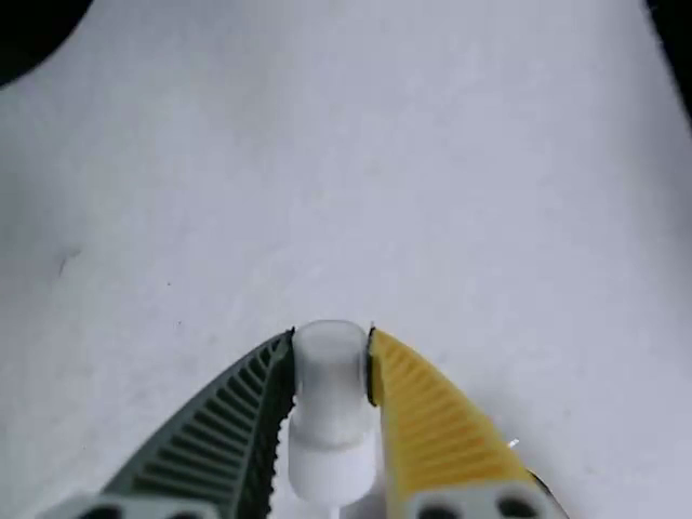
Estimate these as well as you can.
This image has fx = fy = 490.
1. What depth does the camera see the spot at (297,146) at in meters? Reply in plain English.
Estimated at 0.250 meters.
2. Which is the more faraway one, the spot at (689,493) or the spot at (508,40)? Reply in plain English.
The spot at (689,493), by depth.
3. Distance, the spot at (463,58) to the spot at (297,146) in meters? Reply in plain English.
About 0.103 meters apart.
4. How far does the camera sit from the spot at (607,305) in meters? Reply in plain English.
The camera is 0.311 meters from the spot at (607,305).
